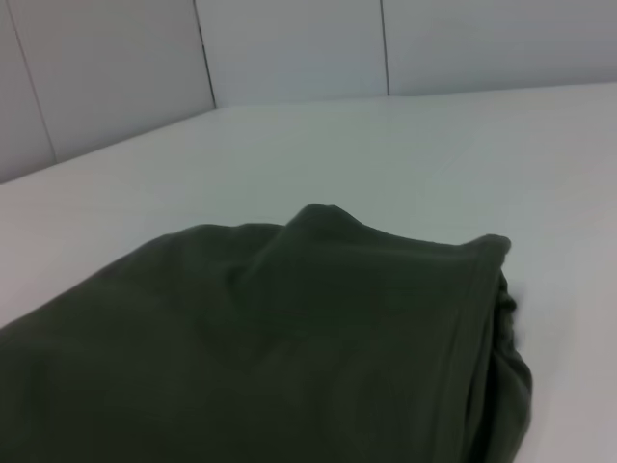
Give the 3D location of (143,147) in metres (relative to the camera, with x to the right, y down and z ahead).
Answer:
(-0.289, -0.144, 0.990)

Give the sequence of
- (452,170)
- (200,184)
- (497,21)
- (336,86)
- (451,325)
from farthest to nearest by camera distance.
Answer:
(336,86), (497,21), (200,184), (452,170), (451,325)

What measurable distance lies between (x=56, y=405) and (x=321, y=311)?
140mm

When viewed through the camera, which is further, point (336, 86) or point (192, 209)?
point (336, 86)

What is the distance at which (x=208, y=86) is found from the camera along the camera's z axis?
1.247 m

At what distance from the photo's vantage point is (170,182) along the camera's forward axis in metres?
0.725

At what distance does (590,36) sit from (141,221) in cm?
72.5

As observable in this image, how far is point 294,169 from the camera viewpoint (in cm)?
68.6

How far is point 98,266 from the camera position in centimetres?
48.0

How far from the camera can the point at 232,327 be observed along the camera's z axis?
32.7 centimetres

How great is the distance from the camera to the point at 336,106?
1.071 meters

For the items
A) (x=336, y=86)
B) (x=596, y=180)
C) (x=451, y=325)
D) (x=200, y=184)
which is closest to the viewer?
(x=451, y=325)

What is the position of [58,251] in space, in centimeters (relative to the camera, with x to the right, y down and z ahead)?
(-23.4, 1.7, 53.9)

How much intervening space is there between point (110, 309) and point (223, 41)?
931 millimetres

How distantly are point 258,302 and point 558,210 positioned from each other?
0.792 feet

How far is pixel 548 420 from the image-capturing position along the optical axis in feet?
0.776

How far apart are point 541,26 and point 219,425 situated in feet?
2.861

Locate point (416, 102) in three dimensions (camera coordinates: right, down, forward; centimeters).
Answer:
(17.4, -22.0, 99.5)

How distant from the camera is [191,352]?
0.309 m

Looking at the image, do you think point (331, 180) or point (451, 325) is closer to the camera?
point (451, 325)

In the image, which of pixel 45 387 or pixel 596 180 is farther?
pixel 596 180

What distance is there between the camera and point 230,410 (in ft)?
0.856

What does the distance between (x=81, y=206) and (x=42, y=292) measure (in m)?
0.254
